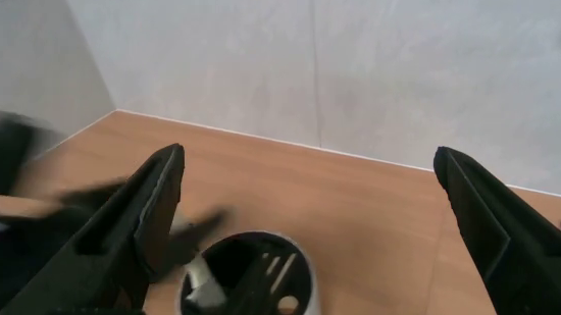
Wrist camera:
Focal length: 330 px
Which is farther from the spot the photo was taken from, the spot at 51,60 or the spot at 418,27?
The spot at 51,60.
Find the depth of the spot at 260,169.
Around 0.824 m.
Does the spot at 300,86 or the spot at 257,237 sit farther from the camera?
The spot at 300,86.
